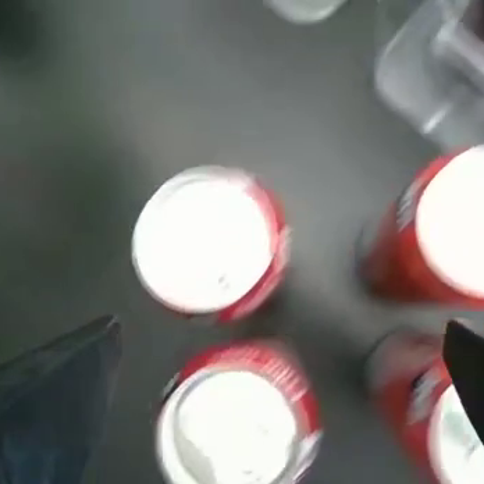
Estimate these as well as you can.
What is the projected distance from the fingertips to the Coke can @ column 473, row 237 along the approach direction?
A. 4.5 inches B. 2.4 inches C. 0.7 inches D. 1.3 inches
B. 2.4 inches
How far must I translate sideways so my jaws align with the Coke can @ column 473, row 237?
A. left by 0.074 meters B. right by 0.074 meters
B. right by 0.074 meters
